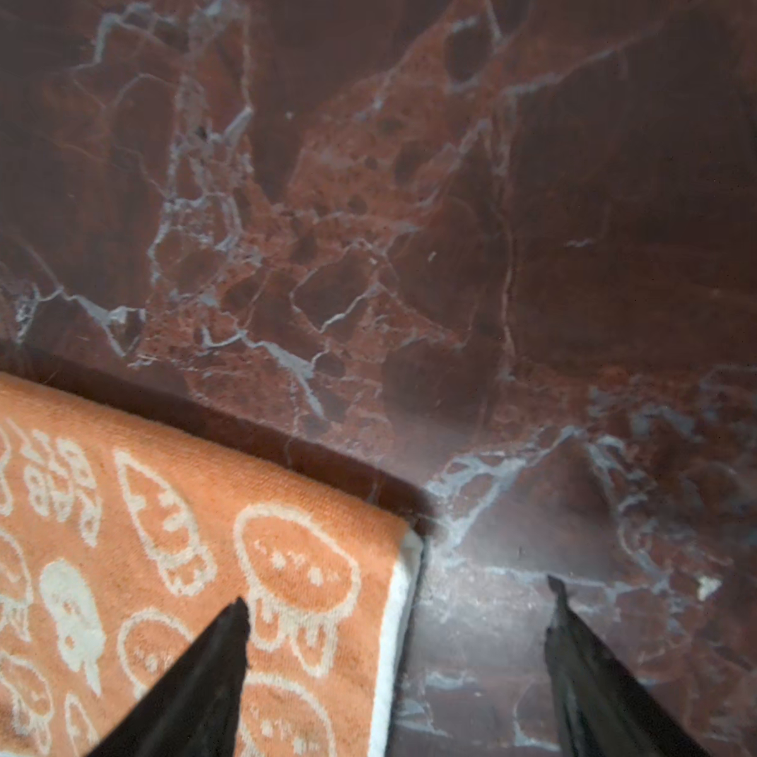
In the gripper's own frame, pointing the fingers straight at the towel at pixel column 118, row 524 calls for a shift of 11 centimeters to the left and 4 centimeters down.
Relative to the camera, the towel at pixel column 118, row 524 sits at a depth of 17 centimeters.
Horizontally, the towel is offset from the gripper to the left.
